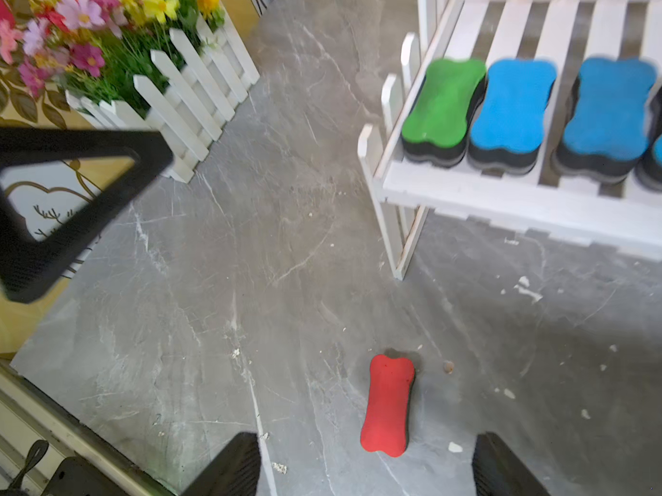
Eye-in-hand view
distance from point (545, 4) to point (174, 26), in centimeters? No need to be exact. Just the number.
Answer:
39
how far away is point (292, 492) from point (351, 11)
I need it in centimeters. No need to be exact. Just the number.
Answer:
62
What distance is there between point (572, 364) and point (293, 95), in centimeters? No need to be exact. Just the number.
Answer:
46
Which one is more distant from the lens: point (351, 11) or point (572, 364)?
Answer:
point (351, 11)
What's nearer the camera in this picture, point (218, 308) or point (293, 95)?
Answer:
point (218, 308)
Estimate the camera's range to point (292, 492). I need it in centimeters. No need to be exact. Just the number.
Answer:
27
